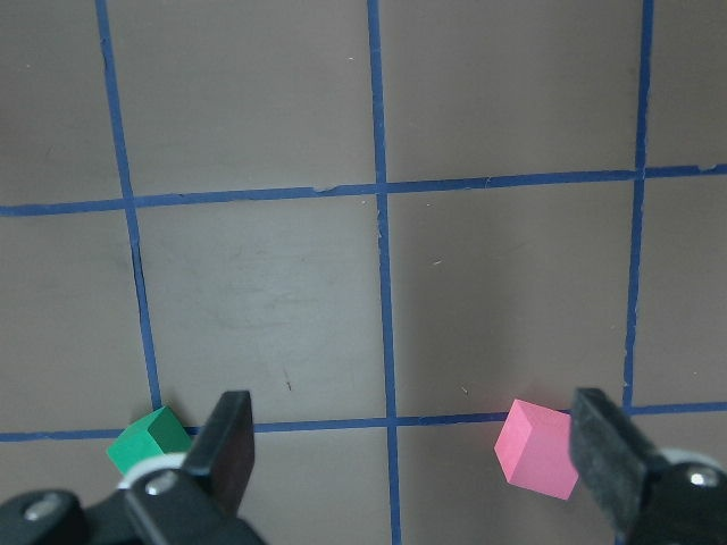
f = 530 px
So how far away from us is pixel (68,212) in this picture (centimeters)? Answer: 50.0
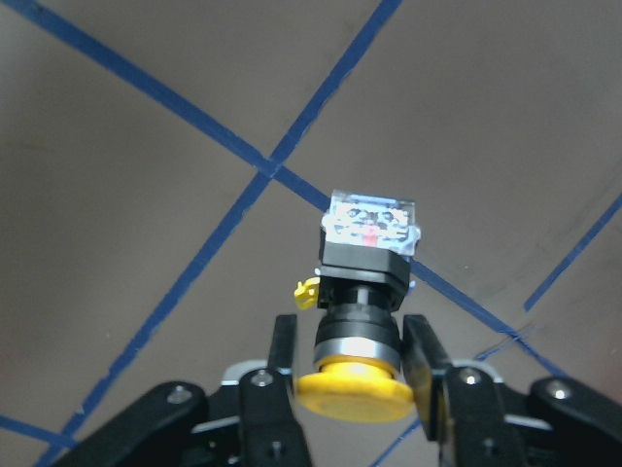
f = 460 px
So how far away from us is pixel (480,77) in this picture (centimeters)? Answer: 28.3
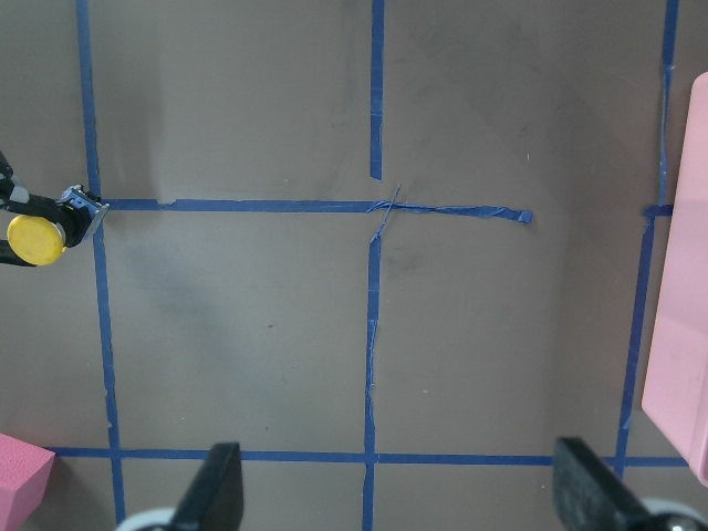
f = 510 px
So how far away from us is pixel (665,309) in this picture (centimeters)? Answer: 43.9
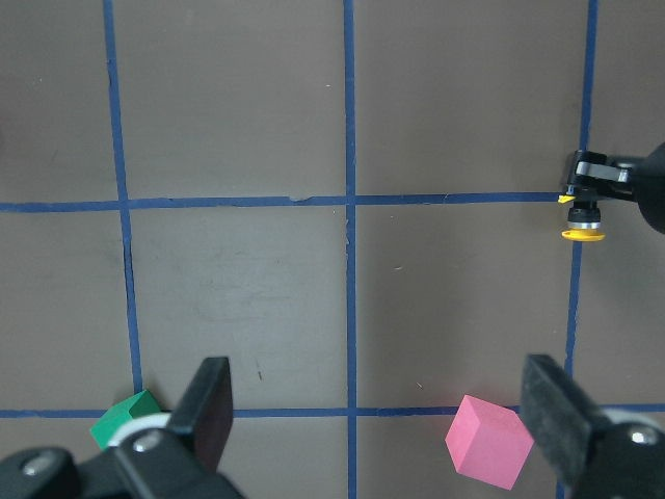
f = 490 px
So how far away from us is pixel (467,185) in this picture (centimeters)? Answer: 50.2
